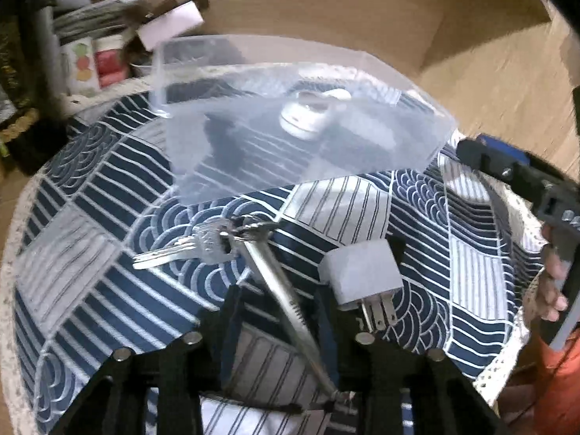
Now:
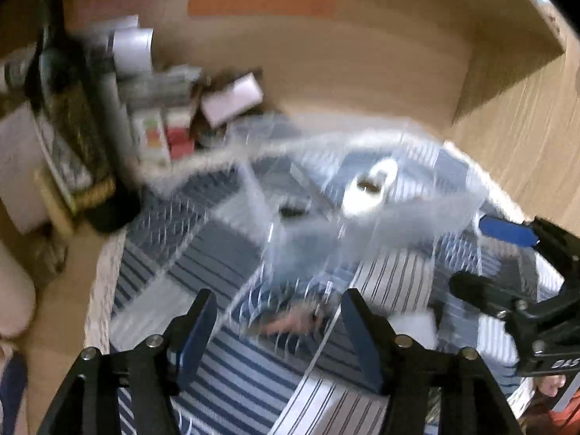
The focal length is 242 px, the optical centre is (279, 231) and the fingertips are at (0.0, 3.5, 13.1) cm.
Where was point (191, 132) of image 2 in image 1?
[124, 59]
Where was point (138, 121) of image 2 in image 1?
[68, 49]
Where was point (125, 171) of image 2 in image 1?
[53, 104]
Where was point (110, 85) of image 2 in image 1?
[45, 15]
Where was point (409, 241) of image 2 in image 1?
[359, 170]
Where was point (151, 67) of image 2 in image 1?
out of view
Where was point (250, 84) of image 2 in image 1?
[190, 8]
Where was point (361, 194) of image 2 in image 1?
[301, 110]
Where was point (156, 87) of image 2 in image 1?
[90, 14]
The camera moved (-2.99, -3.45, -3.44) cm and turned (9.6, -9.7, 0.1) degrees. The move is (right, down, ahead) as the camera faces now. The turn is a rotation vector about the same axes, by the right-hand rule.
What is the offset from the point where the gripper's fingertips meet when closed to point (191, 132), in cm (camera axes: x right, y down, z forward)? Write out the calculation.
Same point in image 1: (124, 59)
Lens distortion: too large to triangulate
Estimated depth ~ 25.3 cm
Right of the camera ~ -10.3 cm
Down from the camera ~ -11.6 cm
Offset = (right, down, depth) - fingertips = (-10.3, -11.6, 25.3) - (0.0, 3.5, 13.1) = (-10.3, -15.1, 12.2) cm
Between the fingers? no
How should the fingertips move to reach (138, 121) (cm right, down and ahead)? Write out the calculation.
Same point in image 1: (68, 49)
Lens distortion: too large to triangulate
Estimated depth ~ 20.6 cm
Right of the camera ~ -14.9 cm
Down from the camera ~ -11.7 cm
Offset = (right, down, depth) - fingertips = (-14.9, -11.7, 20.6) - (0.0, 3.5, 13.1) = (-14.9, -15.2, 7.5) cm
Between the fingers? no
